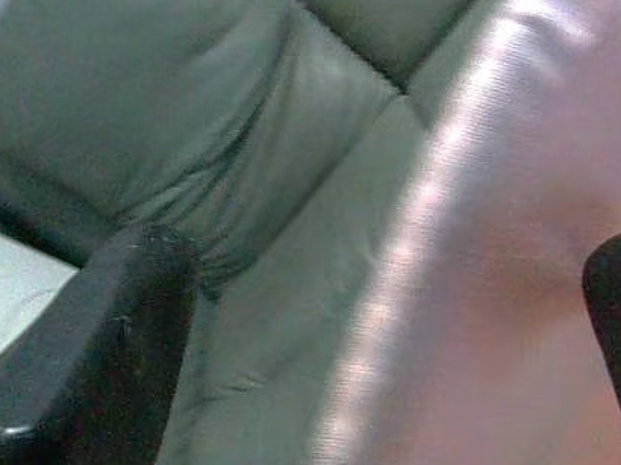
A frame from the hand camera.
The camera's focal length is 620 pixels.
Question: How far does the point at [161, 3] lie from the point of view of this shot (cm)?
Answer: About 92.0 centimeters from the camera.

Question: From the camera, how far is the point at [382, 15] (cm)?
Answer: Estimated at 91.5 centimeters.

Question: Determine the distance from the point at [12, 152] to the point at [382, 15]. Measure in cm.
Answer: About 63.4 centimeters.

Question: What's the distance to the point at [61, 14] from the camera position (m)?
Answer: Somewhere near 0.940 meters.

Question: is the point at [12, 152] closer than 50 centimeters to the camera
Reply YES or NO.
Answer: NO

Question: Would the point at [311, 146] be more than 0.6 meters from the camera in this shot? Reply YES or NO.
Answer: YES

